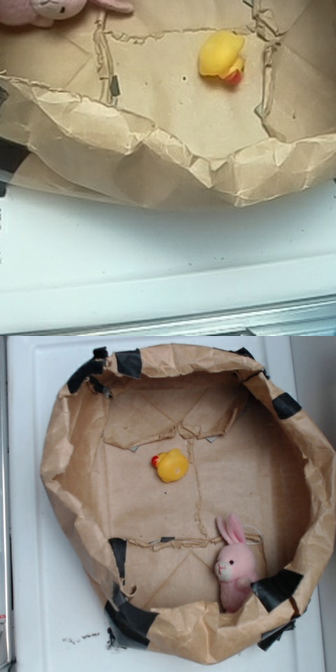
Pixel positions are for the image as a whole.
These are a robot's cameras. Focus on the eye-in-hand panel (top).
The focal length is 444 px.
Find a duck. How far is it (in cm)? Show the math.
Pixel: (222, 55)
Edge pixels: (221, 31), (221, 82)
Size in the image = 82 - 31 = 51 px
Real size ≈ 3.2 cm
Depth = focal length · real size / size in the image = 444 · 3.2 / 51 = 27.9 cm
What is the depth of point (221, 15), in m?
0.30
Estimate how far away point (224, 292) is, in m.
0.28
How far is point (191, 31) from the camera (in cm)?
29.8
